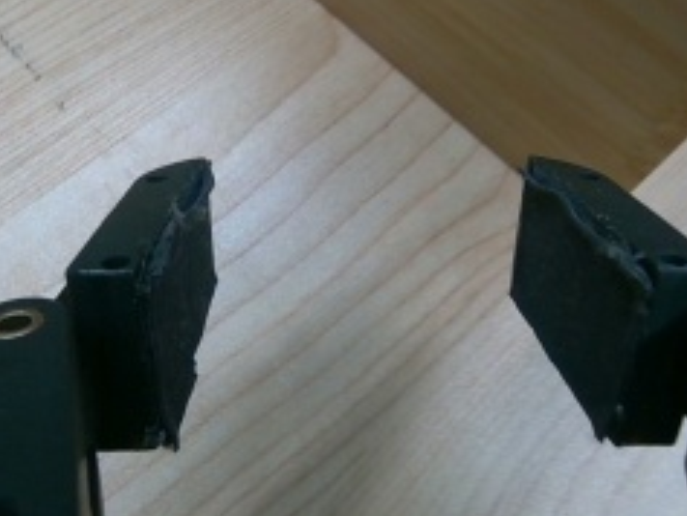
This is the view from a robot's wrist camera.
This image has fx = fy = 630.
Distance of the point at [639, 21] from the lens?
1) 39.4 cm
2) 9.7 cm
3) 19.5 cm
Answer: 2) 9.7 cm
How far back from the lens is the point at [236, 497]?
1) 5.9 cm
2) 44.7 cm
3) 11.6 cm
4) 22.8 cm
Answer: 3) 11.6 cm
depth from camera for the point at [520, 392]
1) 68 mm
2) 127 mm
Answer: 2) 127 mm
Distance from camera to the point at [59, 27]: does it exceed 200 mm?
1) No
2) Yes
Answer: 1) No
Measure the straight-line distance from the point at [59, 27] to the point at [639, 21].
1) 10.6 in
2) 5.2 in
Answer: 2) 5.2 in
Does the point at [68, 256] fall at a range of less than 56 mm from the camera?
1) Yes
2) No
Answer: 2) No
